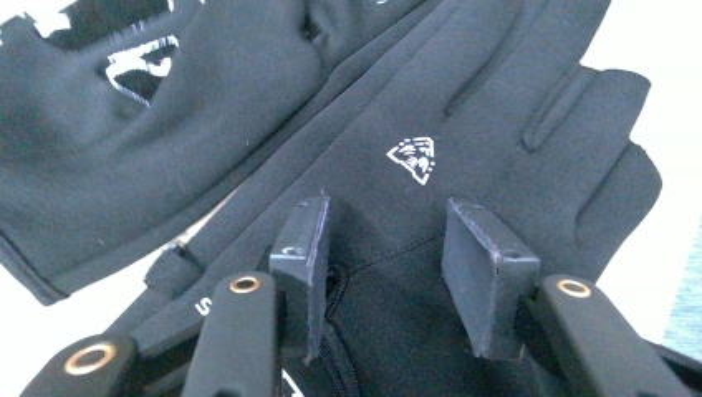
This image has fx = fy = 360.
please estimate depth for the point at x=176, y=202 around 11 centimeters
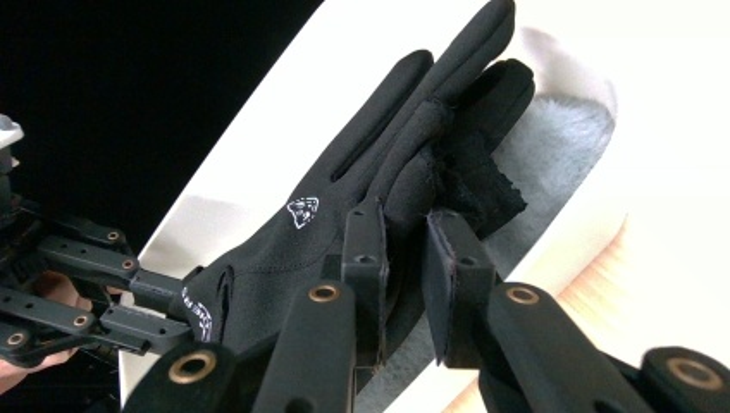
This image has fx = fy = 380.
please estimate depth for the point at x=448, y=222 around 9 centimeters
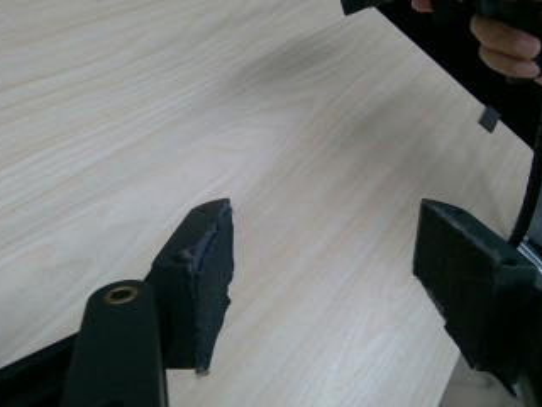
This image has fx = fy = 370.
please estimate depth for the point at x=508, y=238 around 36 centimeters
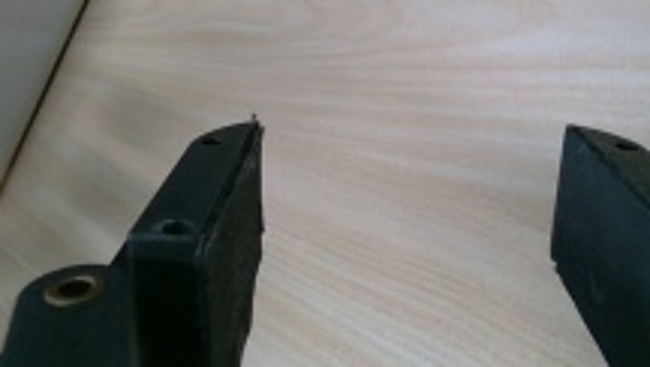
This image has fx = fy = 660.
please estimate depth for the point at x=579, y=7 around 17 centimeters
